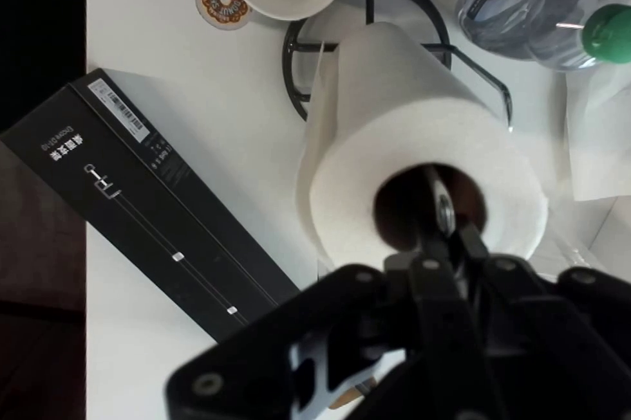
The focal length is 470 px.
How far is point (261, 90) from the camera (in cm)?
47.6
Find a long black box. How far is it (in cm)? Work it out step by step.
Location: (88, 142)
Endpoints: (114, 245), (194, 172)
Size in the image = √((194 - 114)² + (245 - 172)²) = 108 px
Actual size ≈ 10.4 cm
Distance from the camera = focal length · actual size / size in the image = 470 · 10.4 / 108 = 45.3 cm
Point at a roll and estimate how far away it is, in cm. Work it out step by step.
Location: (397, 118)
Endpoints: (304, 150), (509, 136)
Size in the image = √((509 - 304)² + (150 - 136)²) = 205 px
Actual size ≈ 7.5 cm
Distance from the camera = focal length · actual size / size in the image = 470 · 7.5 / 205 = 17.2 cm
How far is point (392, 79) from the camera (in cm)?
18.5
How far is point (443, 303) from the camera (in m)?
0.102
